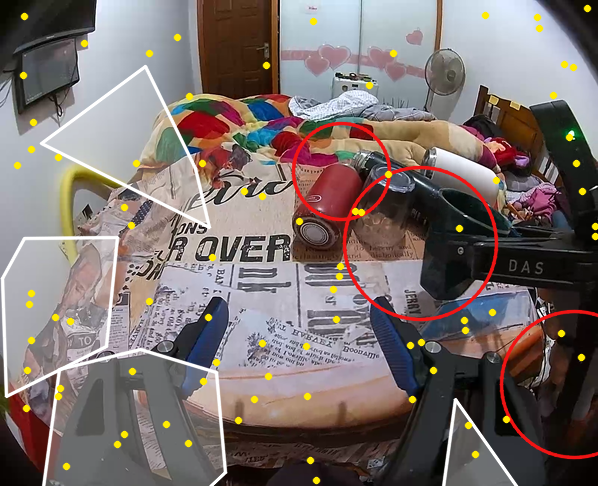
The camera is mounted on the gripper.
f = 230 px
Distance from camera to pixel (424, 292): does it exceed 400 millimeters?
nope
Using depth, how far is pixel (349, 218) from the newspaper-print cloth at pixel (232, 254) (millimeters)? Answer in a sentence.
From pixel (349, 218) to the newspaper-print cloth at pixel (232, 254) it is 145 millimeters.
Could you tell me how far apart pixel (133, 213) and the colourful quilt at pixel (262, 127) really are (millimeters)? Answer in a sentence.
The segment joining pixel (133, 213) and the colourful quilt at pixel (262, 127) has a length of 564 millimeters.
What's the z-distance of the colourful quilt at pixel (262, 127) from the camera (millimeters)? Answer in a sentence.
The colourful quilt at pixel (262, 127) lies at roughly 802 millimeters from the camera.
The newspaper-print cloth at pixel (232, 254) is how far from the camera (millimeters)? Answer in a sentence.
The newspaper-print cloth at pixel (232, 254) has a depth from the camera of 271 millimeters.
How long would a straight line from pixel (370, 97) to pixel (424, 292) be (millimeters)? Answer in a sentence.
Pixel (424, 292) lies at a distance from pixel (370, 97) of about 1015 millimeters.
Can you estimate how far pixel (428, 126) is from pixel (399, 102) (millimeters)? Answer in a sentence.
Measured point to point, pixel (399, 102) and pixel (428, 126) are 1617 millimeters apart.
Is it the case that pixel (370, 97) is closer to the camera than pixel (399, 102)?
yep
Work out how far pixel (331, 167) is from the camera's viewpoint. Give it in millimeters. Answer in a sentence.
The range from the camera to pixel (331, 167) is 290 millimeters.
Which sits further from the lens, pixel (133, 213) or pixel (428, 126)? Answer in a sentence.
Between pixel (428, 126) and pixel (133, 213), the one lying at greater depth is pixel (428, 126).
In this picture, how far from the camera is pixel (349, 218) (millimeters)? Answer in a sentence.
Along the camera's viewing axis, pixel (349, 218) is 257 millimeters out.
